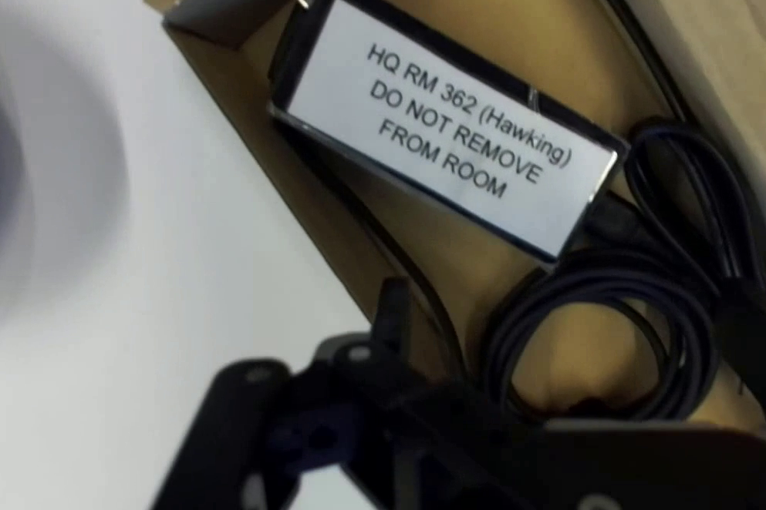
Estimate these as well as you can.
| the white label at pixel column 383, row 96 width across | 3.4 centimeters |
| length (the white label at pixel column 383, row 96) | 9.2 centimeters |
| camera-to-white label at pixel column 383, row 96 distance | 16.5 centimeters |
